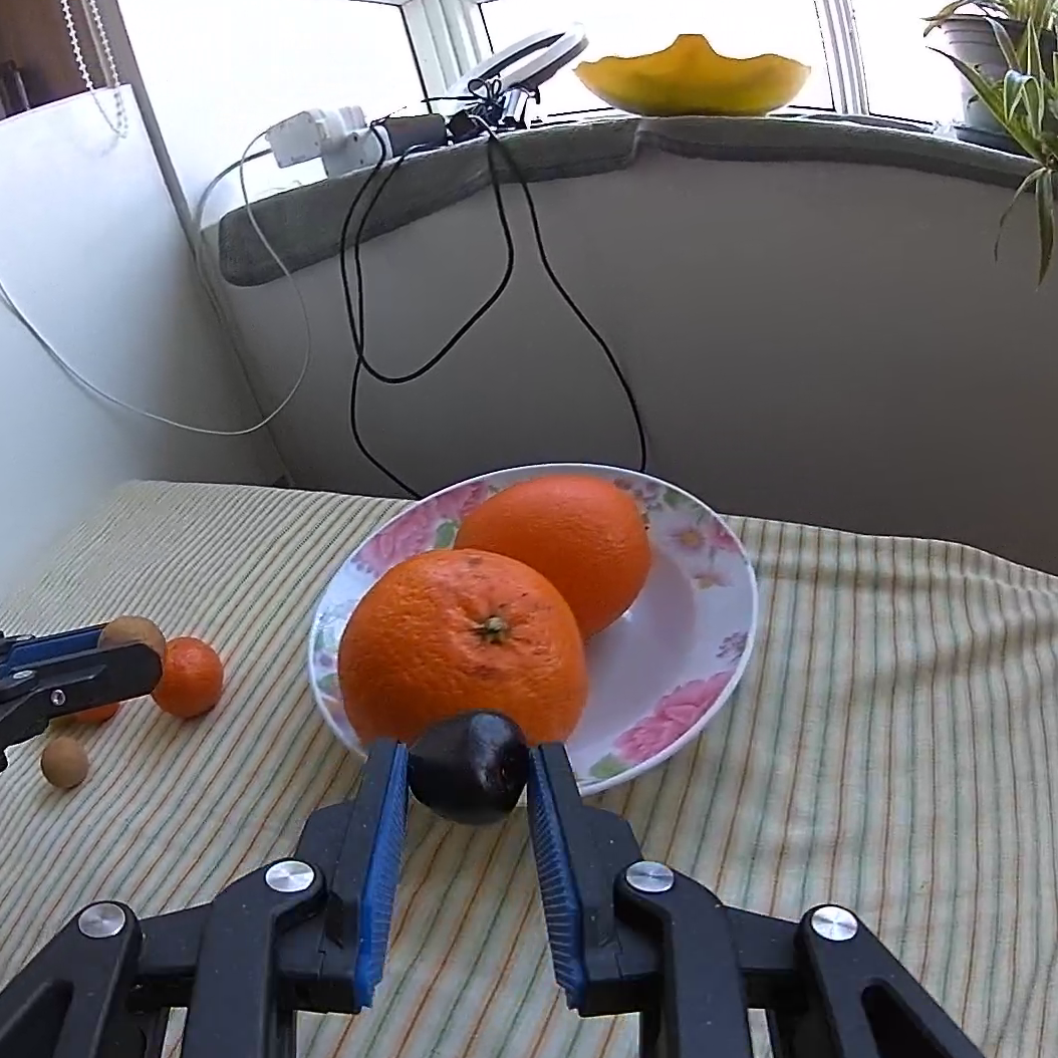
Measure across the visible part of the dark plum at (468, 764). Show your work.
Real span ≈ 2.2 cm
Opposite edges: (468, 712), (468, 824)
Apparent span = 824 − 712 = 112 px
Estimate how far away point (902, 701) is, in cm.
19.1
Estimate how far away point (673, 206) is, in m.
0.342
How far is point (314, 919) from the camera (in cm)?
7.3
